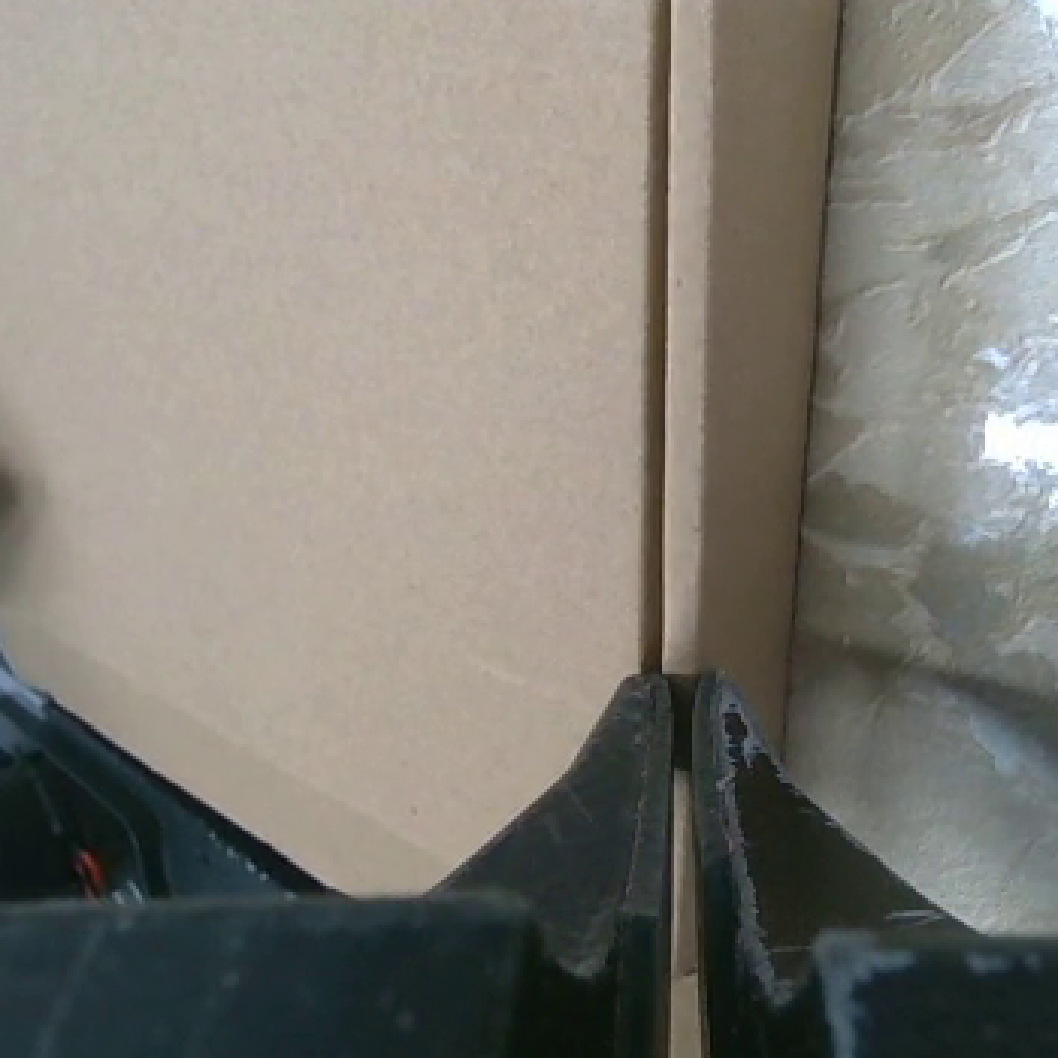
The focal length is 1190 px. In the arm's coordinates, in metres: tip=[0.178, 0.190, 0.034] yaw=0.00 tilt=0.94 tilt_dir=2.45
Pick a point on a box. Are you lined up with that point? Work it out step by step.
Box: at (349, 276)
Going straight down, the gripper lands at: (829, 643)
Offset right in the image ≈ -0.045 m
Offset up in the image ≈ 0.050 m
Image right, in the arm's axes = (cos(yaw), sin(yaw)) = (cos(0.00), sin(0.00)) = (1.000, 0.000)
Image up, in the arm's axes = (-sin(yaw), cos(yaw)) = (0.000, 1.000)
Move = offset right × image right + offset up × image up = -0.045 × (1.000, 0.000) + 0.050 × (0.000, 1.000) = (-0.045, 0.050) m
Target = tip + move = (0.178, 0.190) + (-0.045, 0.050) = (0.133, 0.240) m
Distance to move = √((-0.045)² + 0.050²) = 0.067 m
Lined up (within 0.02 m)? 0.067 ≥ 0.02, so no
